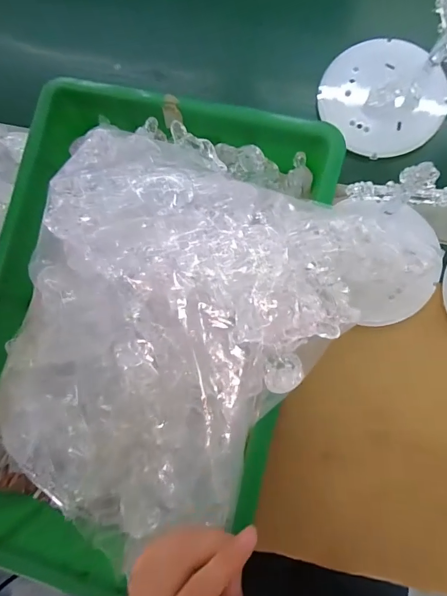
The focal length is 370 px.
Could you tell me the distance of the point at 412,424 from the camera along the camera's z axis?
0.37 meters

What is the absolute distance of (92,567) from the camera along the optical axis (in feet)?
1.00

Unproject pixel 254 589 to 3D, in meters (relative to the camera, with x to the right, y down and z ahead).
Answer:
(0.036, 0.340, 0.426)

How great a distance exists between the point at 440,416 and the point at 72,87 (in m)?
0.45

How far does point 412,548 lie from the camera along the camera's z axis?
1.130 ft

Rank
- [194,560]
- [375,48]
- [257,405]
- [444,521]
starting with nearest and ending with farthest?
[194,560]
[257,405]
[444,521]
[375,48]

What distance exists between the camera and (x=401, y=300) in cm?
36.8

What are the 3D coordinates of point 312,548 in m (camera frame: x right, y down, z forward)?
(0.084, 0.237, 0.346)

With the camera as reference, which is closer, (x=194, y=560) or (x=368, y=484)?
(x=194, y=560)

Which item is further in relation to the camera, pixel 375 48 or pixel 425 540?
pixel 375 48

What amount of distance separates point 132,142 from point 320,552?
15.57 inches

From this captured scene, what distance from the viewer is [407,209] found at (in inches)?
14.26

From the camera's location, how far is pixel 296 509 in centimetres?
35.4

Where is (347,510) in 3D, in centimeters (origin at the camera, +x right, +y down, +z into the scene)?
(12.1, 20.8, 35.9)

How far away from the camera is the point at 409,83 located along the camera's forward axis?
38.8 cm

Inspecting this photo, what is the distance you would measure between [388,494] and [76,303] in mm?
340

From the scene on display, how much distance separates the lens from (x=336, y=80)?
1.337 feet

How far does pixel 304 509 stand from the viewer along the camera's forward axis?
355 millimetres

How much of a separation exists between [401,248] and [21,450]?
1.204ft

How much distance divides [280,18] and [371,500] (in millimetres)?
669

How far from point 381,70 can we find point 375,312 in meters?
0.26

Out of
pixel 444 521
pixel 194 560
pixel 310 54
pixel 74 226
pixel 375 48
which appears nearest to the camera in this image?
pixel 194 560

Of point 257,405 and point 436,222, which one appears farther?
point 436,222
